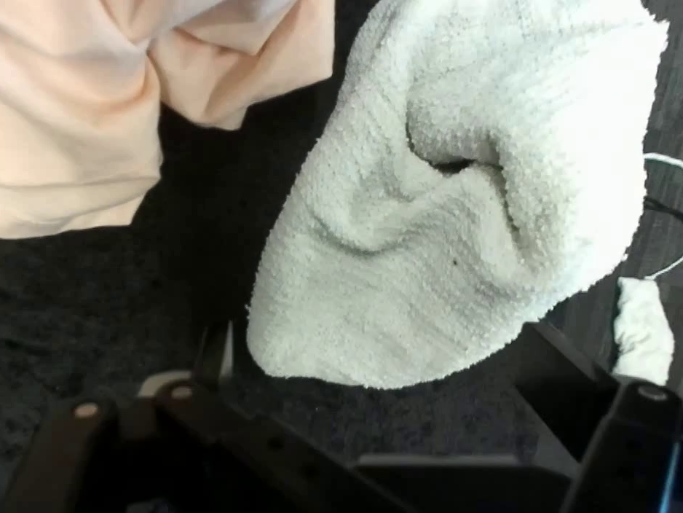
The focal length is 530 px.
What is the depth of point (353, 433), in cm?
28.1
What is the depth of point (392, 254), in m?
0.23
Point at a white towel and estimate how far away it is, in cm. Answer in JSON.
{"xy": [440, 241], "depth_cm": 21.8}
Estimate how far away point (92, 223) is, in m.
0.22
